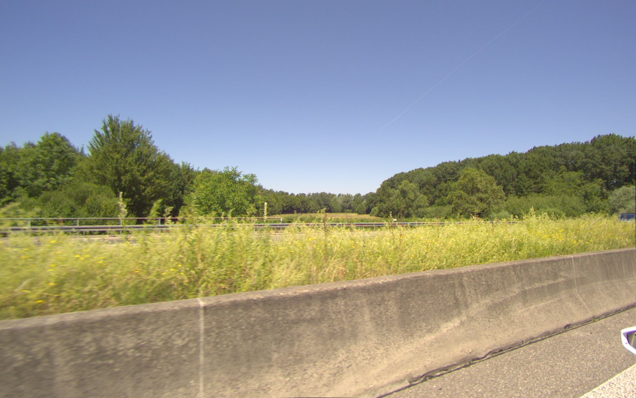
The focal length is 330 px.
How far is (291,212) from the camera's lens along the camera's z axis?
29.7 meters

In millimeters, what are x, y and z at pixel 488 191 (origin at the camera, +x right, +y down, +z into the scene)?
(37207, -2033, 72156)

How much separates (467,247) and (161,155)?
39174mm

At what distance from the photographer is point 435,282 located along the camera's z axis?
3207 millimetres

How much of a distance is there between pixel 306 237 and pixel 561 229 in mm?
6369

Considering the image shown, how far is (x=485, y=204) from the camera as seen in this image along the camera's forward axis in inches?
2803

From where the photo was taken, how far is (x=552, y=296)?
4.32m

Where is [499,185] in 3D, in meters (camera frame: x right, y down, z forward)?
(39.51, -3.26, 72.10)

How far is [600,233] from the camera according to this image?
6857 mm

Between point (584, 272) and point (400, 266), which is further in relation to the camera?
point (584, 272)

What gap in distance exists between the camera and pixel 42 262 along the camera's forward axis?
276cm

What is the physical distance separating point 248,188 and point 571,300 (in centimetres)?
2604

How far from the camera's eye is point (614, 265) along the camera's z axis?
17.8ft

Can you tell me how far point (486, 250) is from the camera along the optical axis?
4579mm

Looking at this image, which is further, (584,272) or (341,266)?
(584,272)

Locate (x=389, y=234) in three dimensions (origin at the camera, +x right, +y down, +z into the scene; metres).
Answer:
(1.25, 0.58, 5.91)

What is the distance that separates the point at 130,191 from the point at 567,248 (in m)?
37.8

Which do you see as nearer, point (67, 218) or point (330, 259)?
point (330, 259)

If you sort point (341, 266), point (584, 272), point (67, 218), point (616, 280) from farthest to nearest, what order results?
point (67, 218) → point (616, 280) → point (584, 272) → point (341, 266)

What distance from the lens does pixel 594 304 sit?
15.4ft

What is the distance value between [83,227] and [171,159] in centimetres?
1940

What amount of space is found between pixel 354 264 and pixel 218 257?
139 cm

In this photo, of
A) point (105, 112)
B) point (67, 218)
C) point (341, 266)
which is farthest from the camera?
point (105, 112)
